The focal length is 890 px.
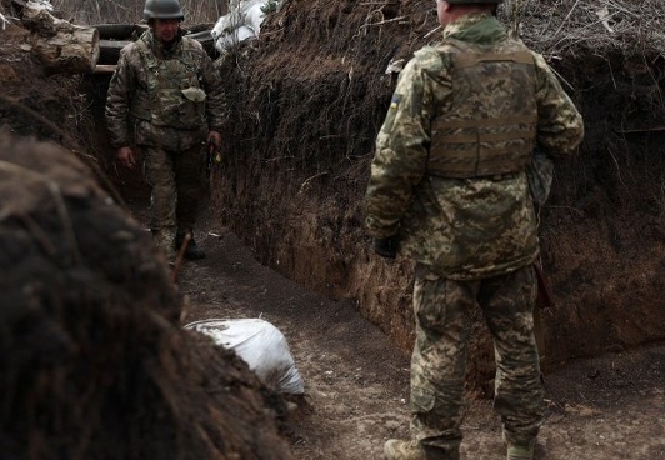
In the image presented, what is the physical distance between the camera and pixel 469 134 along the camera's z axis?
3.79 meters

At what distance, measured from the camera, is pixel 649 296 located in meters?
5.37

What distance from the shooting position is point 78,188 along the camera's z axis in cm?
218

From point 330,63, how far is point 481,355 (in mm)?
2505

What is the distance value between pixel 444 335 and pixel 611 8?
9.33 feet

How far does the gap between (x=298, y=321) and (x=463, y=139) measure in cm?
279

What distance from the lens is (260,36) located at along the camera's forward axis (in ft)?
24.9

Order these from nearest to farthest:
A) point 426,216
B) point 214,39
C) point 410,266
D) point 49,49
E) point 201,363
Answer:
point 201,363
point 426,216
point 410,266
point 49,49
point 214,39

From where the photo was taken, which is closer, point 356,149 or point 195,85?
point 356,149

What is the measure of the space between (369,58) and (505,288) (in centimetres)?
231

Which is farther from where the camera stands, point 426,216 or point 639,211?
point 639,211

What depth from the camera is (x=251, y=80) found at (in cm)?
738

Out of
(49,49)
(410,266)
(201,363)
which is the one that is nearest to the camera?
(201,363)

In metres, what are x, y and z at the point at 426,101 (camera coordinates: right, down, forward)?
(0.40, -0.54, 3.74)

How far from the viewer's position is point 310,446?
442 cm

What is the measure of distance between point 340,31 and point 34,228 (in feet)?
15.0

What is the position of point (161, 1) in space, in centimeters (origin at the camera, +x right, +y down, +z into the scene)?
(-130, -173, 669)

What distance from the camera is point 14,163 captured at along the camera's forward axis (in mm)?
2185

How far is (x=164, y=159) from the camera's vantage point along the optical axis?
7150mm

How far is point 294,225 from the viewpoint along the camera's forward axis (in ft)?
22.2

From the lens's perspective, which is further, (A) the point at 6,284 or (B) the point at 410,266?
(B) the point at 410,266

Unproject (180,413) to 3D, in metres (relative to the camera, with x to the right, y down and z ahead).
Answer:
(-0.43, 0.52, 2.52)

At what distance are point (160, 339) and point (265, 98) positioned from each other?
491cm
